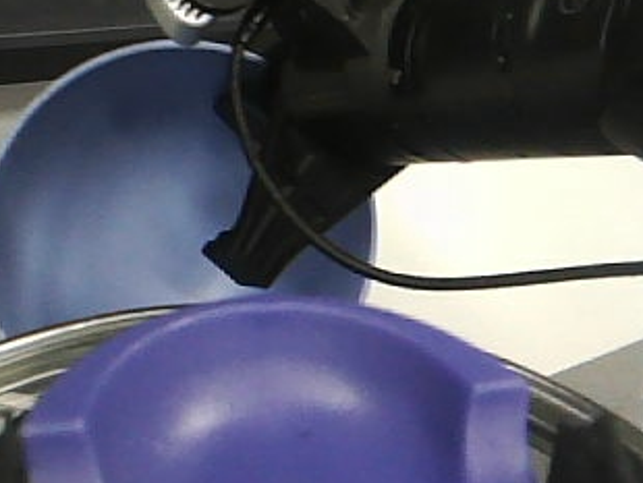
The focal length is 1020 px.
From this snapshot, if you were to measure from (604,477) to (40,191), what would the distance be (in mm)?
286

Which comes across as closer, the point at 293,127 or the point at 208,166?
the point at 293,127

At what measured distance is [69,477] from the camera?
10.0 centimetres

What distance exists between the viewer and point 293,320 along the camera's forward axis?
12.3 centimetres

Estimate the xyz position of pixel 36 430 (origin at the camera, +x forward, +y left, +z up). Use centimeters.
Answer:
(10.2, 2.8, -1.9)

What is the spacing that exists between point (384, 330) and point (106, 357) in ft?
0.107

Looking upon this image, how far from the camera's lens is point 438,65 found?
10.93 inches

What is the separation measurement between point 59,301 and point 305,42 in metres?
0.139

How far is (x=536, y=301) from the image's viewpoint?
2.722 feet

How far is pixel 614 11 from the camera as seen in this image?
0.240m

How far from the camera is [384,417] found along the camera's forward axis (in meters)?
0.118

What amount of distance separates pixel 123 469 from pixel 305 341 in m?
0.027

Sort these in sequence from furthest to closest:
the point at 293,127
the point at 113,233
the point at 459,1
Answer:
the point at 113,233 → the point at 293,127 → the point at 459,1

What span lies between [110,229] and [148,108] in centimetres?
4.8

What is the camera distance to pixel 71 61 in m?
0.483

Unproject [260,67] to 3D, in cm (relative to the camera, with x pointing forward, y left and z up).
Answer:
(32.3, 2.0, 5.6)

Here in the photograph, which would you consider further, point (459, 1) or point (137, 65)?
point (137, 65)

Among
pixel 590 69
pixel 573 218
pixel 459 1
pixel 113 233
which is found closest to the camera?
pixel 590 69

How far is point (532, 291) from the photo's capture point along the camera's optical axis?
824mm

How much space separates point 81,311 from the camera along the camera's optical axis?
372mm

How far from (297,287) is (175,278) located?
4.9 cm

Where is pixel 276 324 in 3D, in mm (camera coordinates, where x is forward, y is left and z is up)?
(122, 5, -10)
